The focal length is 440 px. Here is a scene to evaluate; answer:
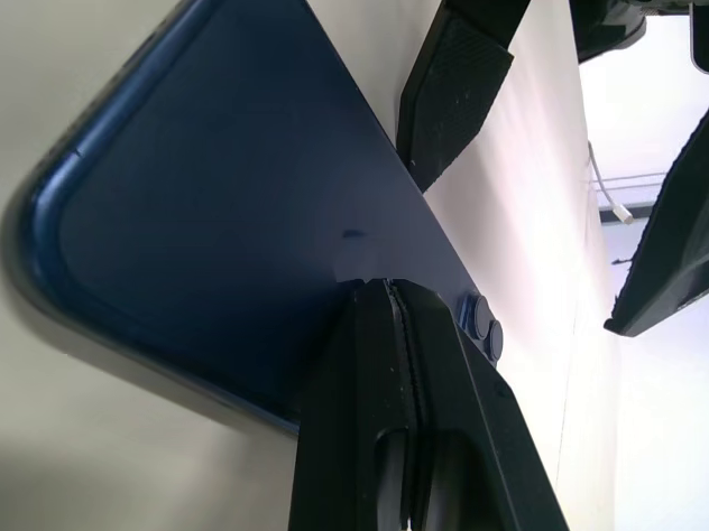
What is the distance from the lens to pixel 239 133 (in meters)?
0.069

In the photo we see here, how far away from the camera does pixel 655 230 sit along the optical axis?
9.9 centimetres

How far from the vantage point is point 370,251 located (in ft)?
0.318

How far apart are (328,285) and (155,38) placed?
5.0 cm

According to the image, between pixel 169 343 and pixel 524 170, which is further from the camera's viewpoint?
pixel 524 170

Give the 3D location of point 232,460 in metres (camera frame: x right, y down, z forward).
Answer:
(-0.021, 0.034, 0.075)

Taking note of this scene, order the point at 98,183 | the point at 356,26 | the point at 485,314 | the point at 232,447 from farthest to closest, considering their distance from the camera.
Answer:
the point at 485,314 → the point at 356,26 → the point at 232,447 → the point at 98,183

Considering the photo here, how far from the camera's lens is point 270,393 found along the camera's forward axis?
7.2 cm

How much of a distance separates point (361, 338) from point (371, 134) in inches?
1.94

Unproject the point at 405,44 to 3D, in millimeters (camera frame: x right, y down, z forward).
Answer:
(15, -64, 127)

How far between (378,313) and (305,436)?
0.083 ft

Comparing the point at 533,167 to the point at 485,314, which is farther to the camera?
the point at 533,167

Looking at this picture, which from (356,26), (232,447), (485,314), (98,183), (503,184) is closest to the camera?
(98,183)

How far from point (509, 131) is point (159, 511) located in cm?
21.5

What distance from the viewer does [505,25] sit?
0.395 ft

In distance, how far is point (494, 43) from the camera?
12.1 cm

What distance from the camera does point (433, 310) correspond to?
7.8 cm

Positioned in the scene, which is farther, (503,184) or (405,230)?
(503,184)

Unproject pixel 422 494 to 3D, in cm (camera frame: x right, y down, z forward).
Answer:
(0.9, 3.1, 6.0)

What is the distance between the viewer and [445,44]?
0.116m

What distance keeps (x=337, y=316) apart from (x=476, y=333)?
6.7 centimetres

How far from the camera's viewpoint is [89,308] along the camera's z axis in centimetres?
5.3

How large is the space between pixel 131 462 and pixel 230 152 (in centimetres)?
4.9
